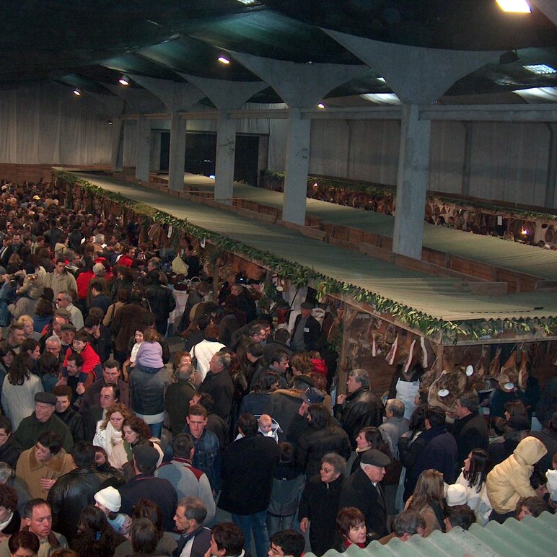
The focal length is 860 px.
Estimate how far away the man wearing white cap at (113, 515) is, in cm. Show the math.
Opposite edges: (96, 493), (127, 534)
Real size ≈ 33.3 cm
Apparent size = √((127 − 96)² + (534 − 493)²) = 51 px
Depth = focal length × real size / apparent size = 860 × 33.3 / 51 = 561.5 cm
